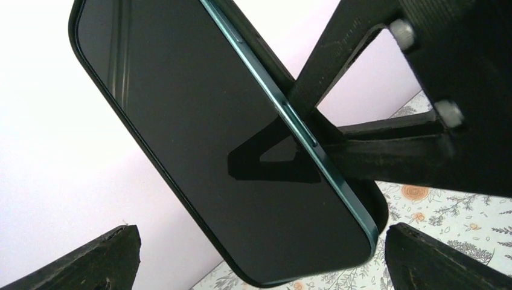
Depth-wise, along the approach, the phone at pixel column 196, row 99 lies in front of the fingers by 2.9 centimetres.
Before approaching the phone at pixel column 196, row 99, the arm must first move 2.6 centimetres to the left and 4.4 centimetres up.
